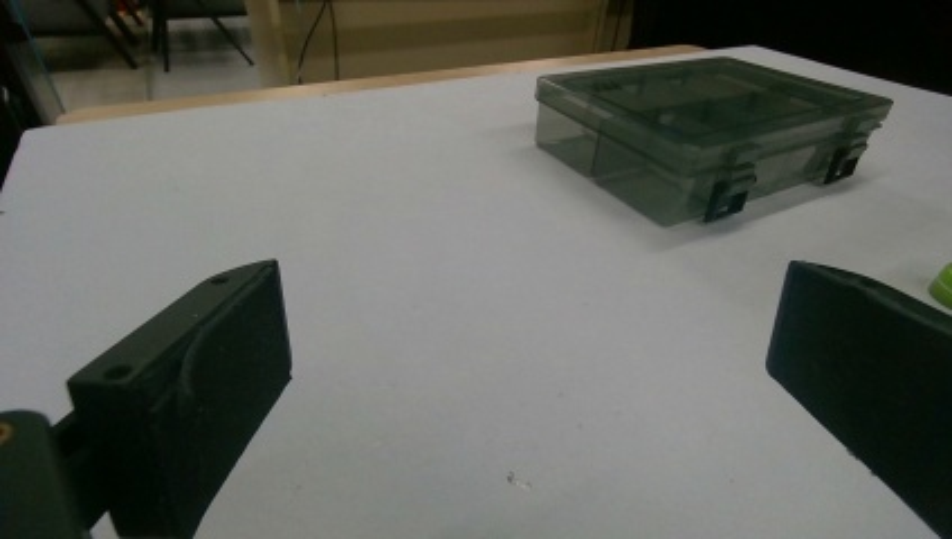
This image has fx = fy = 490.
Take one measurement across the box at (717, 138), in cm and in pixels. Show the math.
True size ≈ 21.2 cm
Endpoints: (554, 156), (880, 122)
Size in the image = √((880 − 554)² + (156 − 122)²) = 328 px
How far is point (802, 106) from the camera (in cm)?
33.1
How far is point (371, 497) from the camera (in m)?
0.141
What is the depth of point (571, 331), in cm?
20.2
